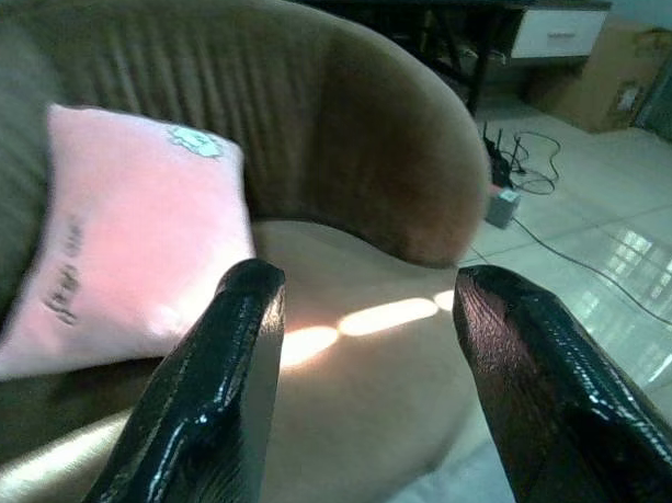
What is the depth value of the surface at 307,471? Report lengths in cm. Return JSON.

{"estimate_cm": 48.4}

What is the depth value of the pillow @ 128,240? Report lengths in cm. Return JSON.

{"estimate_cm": 48.9}

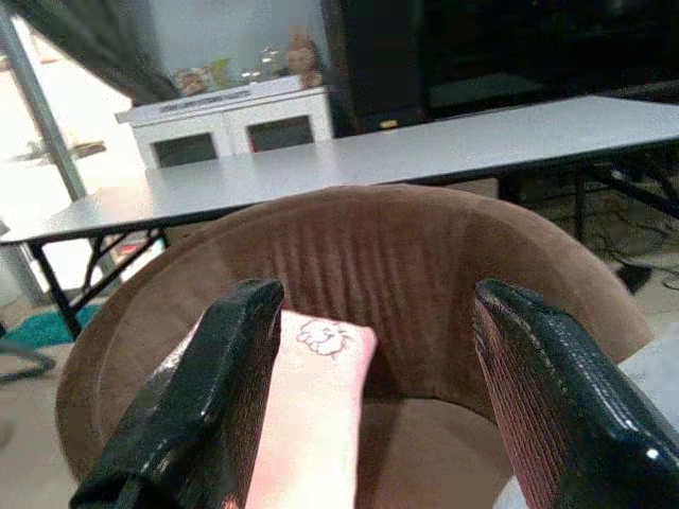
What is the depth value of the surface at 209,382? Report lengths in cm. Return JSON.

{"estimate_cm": 6.2}

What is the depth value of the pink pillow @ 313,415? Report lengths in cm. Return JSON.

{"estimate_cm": 58.5}

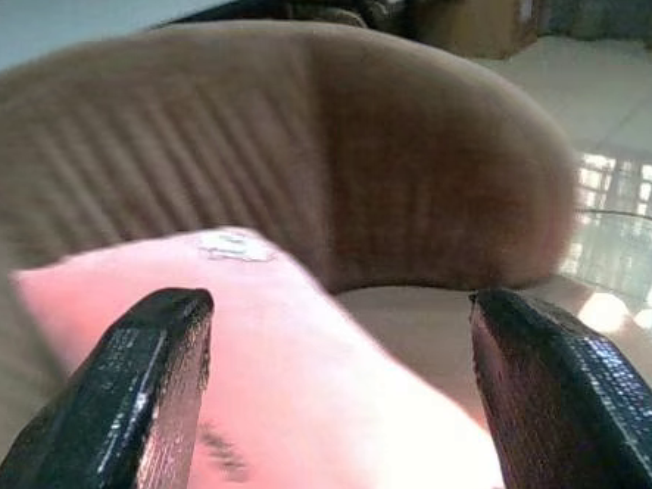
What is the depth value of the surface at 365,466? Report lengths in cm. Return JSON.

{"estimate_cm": 42.7}

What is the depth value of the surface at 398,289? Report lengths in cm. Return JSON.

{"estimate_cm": 83.9}

